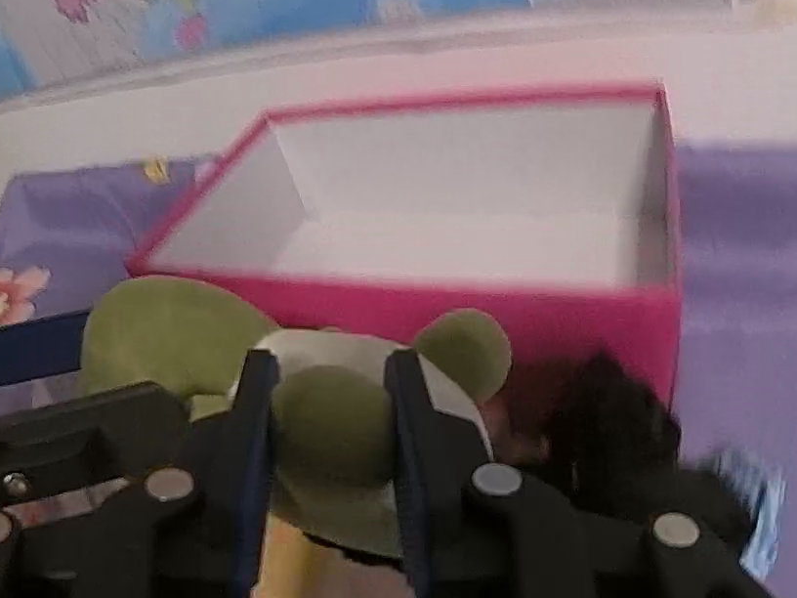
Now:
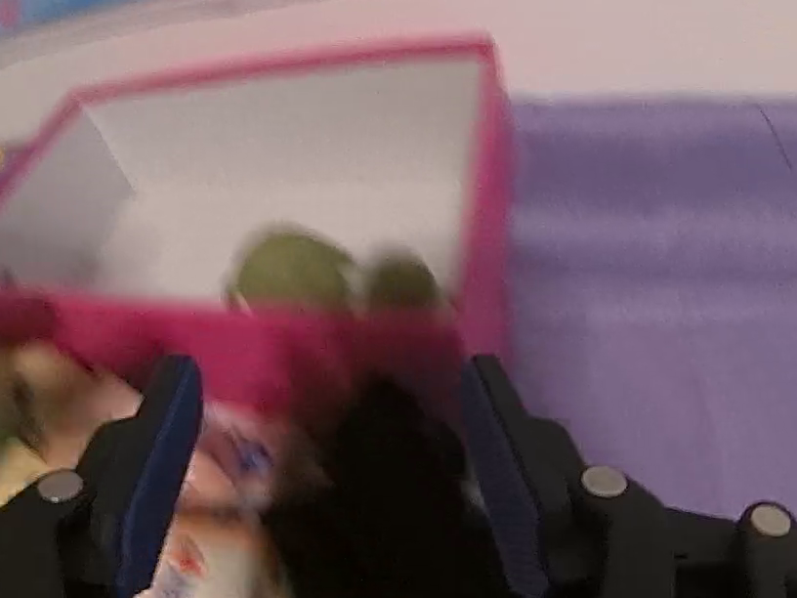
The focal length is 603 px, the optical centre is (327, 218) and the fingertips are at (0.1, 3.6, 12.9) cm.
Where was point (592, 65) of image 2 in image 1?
[735, 115]
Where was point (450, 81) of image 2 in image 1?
[626, 123]
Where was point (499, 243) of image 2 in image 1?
[676, 257]
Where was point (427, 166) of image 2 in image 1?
[597, 200]
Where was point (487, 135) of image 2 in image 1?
[662, 170]
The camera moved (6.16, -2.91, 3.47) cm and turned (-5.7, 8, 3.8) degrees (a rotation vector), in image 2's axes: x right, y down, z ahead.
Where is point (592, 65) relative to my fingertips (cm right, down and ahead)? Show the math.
Match in image 1: (735, 115)
Lens distortion: too large to triangulate
Depth by eye ≈ 31.3 cm
Right of the camera ≈ 15.1 cm
Down from the camera ≈ -8.7 cm
Offset = (right, down, depth) - fingertips = (15.1, -8.7, 31.3) - (0.1, 3.6, 12.9) = (15.0, -12.3, 18.4) cm
Would closing now pinch that exact spot? no
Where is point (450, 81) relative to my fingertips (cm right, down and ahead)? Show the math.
Match in image 1: (626, 123)
Lens distortion: too large to triangulate
Depth by eye ≈ 30.6 cm
Right of the camera ≈ 6.5 cm
Down from the camera ≈ -7.2 cm
Offset = (right, down, depth) - fingertips = (6.5, -7.2, 30.6) - (0.1, 3.6, 12.9) = (6.4, -10.8, 17.7) cm
Would closing now pinch that exact spot? no
